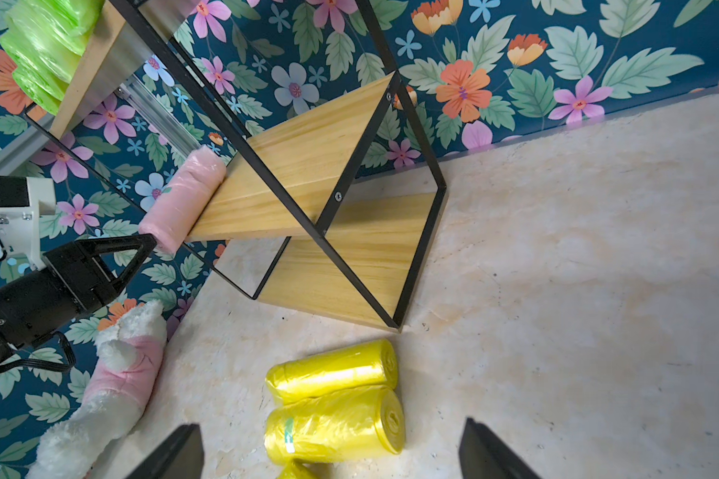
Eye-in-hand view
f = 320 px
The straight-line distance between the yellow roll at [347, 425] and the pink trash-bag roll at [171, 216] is 29.5 cm.
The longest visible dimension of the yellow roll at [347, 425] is 13.8 cm.
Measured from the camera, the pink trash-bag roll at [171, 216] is 38.7 cm away.
